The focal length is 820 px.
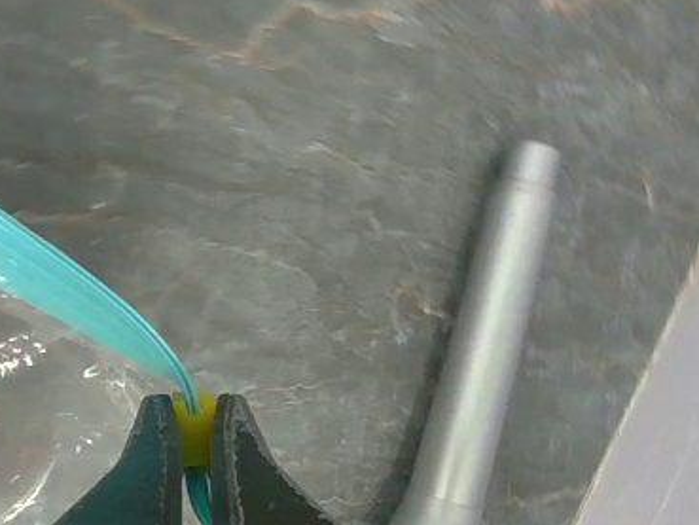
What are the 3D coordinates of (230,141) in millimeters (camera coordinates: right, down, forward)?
(-53, -53, 359)

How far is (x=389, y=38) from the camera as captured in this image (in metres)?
0.39

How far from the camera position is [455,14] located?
40.8 cm

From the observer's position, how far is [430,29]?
1.319 ft

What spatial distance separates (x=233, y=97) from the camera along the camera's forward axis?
359 mm

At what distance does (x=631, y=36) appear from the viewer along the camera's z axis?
45.6cm

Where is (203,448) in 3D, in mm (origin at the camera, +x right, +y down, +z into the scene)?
(-22, 28, 120)

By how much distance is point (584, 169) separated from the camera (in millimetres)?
447

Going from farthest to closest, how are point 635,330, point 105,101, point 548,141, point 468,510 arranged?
point 635,330
point 548,141
point 468,510
point 105,101

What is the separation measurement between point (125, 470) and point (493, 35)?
1.172ft

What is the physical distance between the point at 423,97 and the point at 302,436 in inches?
6.65

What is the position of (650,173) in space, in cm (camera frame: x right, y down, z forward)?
(15.5, -4.6, 46.7)

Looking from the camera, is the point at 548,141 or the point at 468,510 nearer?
the point at 468,510

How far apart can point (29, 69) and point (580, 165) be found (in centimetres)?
27.6

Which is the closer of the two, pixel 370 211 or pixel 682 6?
pixel 370 211

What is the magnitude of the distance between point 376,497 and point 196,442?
295 millimetres

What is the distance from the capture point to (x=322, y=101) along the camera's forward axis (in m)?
0.38

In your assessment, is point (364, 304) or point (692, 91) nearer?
point (364, 304)

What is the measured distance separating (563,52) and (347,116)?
0.12 meters

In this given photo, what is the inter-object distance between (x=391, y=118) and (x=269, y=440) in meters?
0.16

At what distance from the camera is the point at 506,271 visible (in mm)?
397

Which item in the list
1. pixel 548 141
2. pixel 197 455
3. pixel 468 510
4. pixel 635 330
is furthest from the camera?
pixel 635 330

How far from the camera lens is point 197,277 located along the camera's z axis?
0.35 meters
